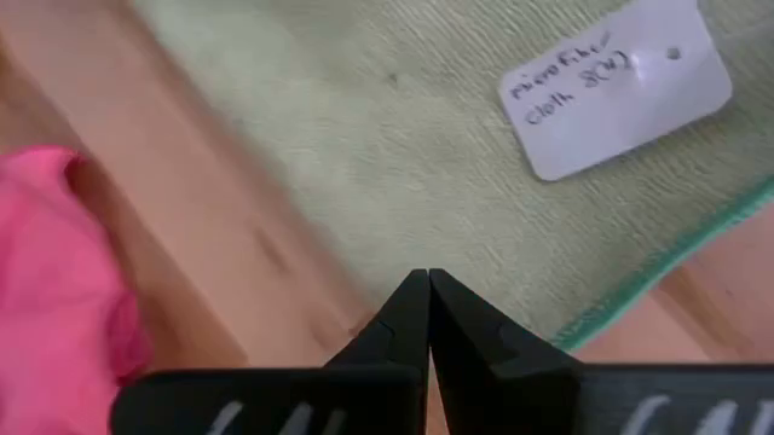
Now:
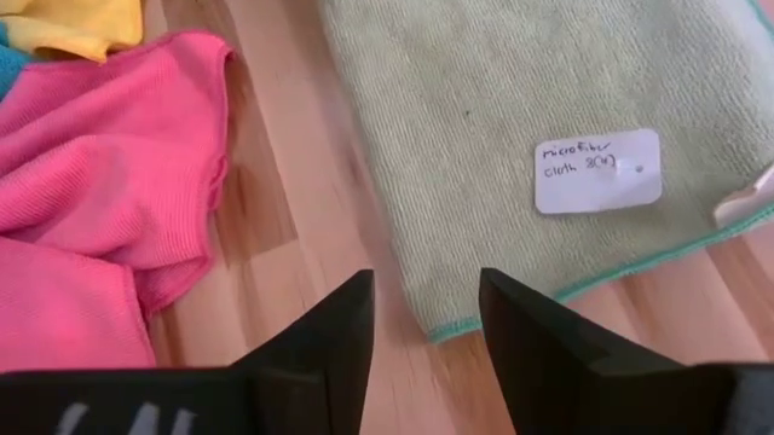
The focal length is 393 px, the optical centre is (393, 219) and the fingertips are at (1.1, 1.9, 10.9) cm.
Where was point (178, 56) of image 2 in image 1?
[19, 189]
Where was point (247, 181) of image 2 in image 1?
[167, 310]
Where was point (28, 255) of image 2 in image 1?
out of view
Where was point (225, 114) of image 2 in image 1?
[102, 234]
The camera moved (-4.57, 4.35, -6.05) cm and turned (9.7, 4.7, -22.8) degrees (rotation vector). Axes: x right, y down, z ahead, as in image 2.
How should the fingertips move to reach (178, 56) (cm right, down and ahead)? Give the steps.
Same point in image 1: (19, 189)
Lens distortion: small
Without the rotation = (19, 189) rotated by (-9.7, -4.7, 22.8) degrees = (-2, 97)
Parallax in x = -2 − 178 = -180 px
Pixels from centre = -2 − 393 = -395 px
Depth = (focal length × move right − pixels from centre × move ahead) / parallax = (393 × (-4.57) − (-395) × (-6.05)) / (-180) = (-1796.01 − 2389.75) / (-180) = -4185.76 / (-180) = 23.3 cm
Right of the camera ≈ -12.9 cm
Down from the camera ≈ -9.8 cm
Offset = (right, down, depth) − fingertips = (-12.9, -9.8, 23.3) − (1.1, 1.9, 10.9) = (-14.0, -11.7, 12.4) cm
Between the fingers? no
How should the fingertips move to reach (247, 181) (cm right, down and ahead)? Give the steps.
Same point in image 1: (167, 310)
Lens distortion: small
Without the rotation = (167, 310) rotated by (-9.7, -4.7, 22.8) degrees = (80, 276)
Parallax in x = 80 − 247 = -167 px
Pixels from centre = 80 − 393 = -313 px
Depth = (focal length × move right − pixels from centre × move ahead) / parallax = (393 × (-4.57) − (-313) × (-6.05)) / (-167) = (-1796.01 − 1893.65) / (-167) = -3689.66 / (-167) = 22.1 cm
Right of the camera = (x − centre x) × depth / focal length = (247 − 393) × 22.1 / 393 = -8.2 cm
Down from the camera = (y − centre y) × depth / focal length = (181 − 219) × 22.1 / 393 = -2.1 cm
Offset = (right, down, depth) − fingertips = (-8.2, -2.1, 22.1) − (1.1, 1.9, 10.9) = (-9.3, -4.0, 11.2) cm
Between the fingers? no
